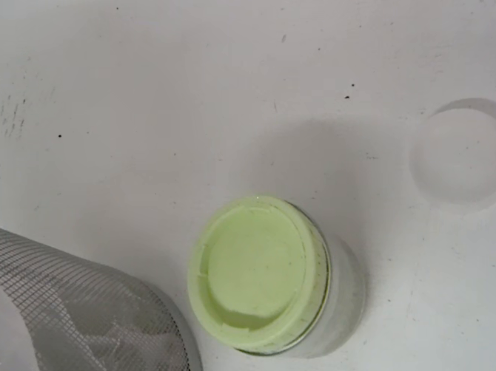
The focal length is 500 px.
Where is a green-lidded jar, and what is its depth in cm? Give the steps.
Position in the image: (275, 276)
Endpoints: (235, 348), (314, 223)
Apparent span = √((314 - 235)² + (348 - 223)²) = 148 px
Actual span ≈ 7.5 cm
Distance from the camera = focal length · actual span / apparent span = 500 · 7.5 / 148 = 25.3 cm
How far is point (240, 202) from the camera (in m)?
0.292
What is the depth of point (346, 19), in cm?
42.8
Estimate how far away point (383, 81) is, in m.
0.394
